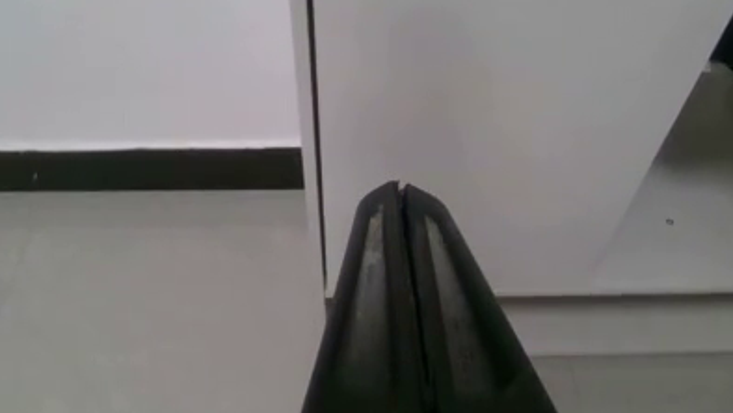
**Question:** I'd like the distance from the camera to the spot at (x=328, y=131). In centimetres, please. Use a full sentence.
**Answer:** Relative to the camera, the spot at (x=328, y=131) sits at a depth of 43.7 centimetres.

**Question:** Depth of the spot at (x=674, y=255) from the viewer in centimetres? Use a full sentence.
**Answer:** The spot at (x=674, y=255) appears at a camera distance of 63.8 centimetres.

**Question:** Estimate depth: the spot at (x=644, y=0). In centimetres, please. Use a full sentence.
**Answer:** The z-distance from the camera to the spot at (x=644, y=0) is 37.6 centimetres.

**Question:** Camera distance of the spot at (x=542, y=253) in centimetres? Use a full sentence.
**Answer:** The depth of the spot at (x=542, y=253) is 55.9 centimetres.

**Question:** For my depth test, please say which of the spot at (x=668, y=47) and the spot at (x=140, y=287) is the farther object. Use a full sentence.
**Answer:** Of the spot at (x=668, y=47) and the spot at (x=140, y=287), the more remote from the camera is the spot at (x=140, y=287).

